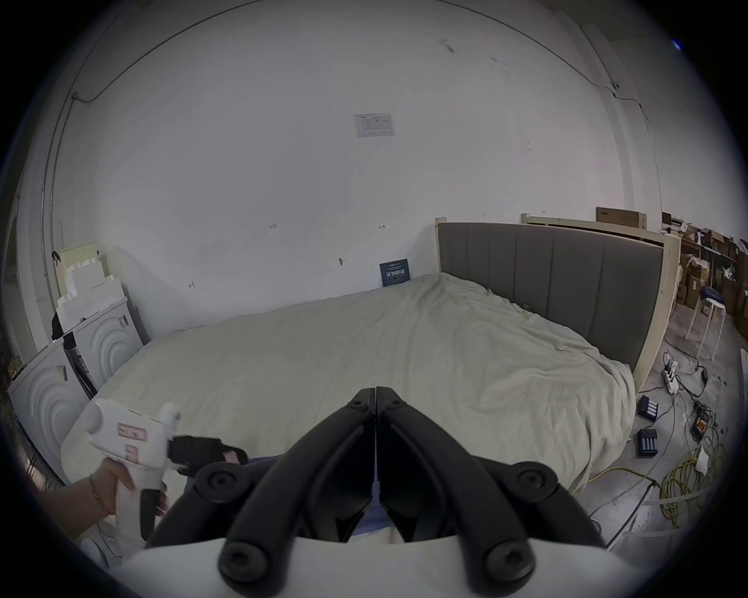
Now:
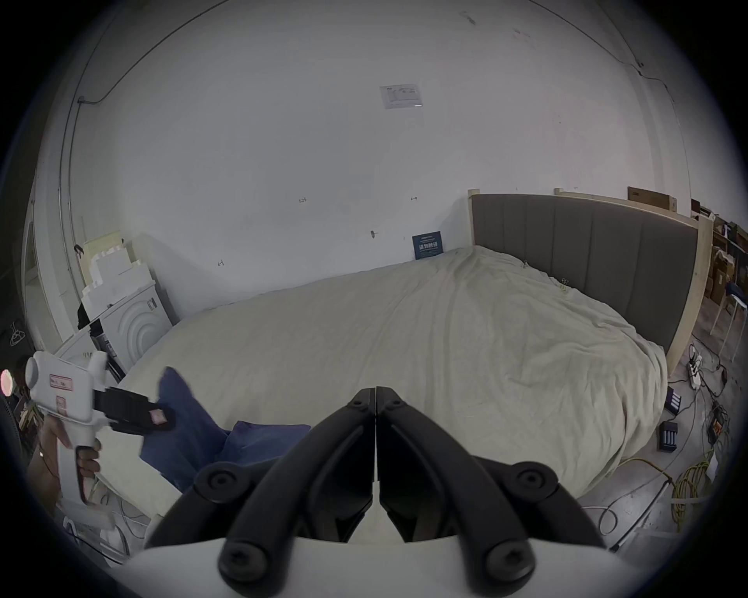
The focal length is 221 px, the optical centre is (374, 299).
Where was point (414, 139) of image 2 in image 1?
[384, 167]
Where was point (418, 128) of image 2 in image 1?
[389, 157]
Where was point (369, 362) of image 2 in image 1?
[331, 391]
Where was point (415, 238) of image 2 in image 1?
[382, 266]
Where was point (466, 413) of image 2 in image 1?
hidden
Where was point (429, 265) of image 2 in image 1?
[394, 293]
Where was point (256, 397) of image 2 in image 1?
[223, 423]
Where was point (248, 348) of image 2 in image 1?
[216, 374]
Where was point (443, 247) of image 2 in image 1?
[410, 274]
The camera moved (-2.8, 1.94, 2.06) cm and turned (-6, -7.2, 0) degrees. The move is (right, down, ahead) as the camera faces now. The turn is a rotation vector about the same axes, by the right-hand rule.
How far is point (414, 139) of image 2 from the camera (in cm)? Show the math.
Same point in image 1: (384, 167)
Lens distortion: too large to triangulate
Estimated depth ≈ 102.2 cm
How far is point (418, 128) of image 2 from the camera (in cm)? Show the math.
Same point in image 1: (389, 157)
Lens distortion: too large to triangulate
Estimated depth ≈ 99.6 cm
